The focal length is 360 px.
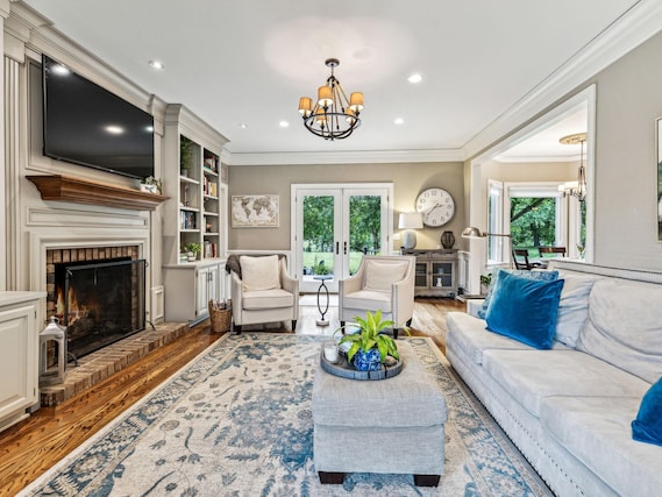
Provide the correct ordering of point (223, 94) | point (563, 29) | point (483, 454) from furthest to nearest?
point (223, 94)
point (563, 29)
point (483, 454)

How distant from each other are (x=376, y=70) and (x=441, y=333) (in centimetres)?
294

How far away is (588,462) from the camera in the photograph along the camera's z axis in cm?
134

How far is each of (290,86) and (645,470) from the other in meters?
3.78

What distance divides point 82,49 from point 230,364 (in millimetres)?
2944

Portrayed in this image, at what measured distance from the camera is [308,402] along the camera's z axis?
2521 mm

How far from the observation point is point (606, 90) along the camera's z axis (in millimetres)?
2789

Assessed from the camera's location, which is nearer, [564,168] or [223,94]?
[223,94]

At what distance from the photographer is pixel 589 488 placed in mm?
1379

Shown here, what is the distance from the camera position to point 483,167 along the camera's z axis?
6465 mm

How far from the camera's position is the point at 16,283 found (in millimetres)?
2553

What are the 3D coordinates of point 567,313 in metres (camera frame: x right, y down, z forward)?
(1.58, 0.43, 2.39)

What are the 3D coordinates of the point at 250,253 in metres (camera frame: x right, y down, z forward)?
(-1.43, 0.08, 6.40)

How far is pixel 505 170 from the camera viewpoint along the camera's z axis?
265 inches

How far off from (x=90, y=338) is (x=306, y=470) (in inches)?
101

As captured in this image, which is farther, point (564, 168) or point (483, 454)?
point (564, 168)

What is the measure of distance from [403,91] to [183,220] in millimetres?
3125

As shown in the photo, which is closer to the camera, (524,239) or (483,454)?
(483,454)

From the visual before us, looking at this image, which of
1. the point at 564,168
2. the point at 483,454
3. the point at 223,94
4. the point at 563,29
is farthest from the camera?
the point at 564,168

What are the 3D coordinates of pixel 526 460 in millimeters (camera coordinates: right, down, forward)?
(1017, 1101, 1860)

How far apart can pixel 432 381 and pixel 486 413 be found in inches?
33.1

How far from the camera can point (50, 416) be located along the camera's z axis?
233 cm

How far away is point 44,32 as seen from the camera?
2.70 metres
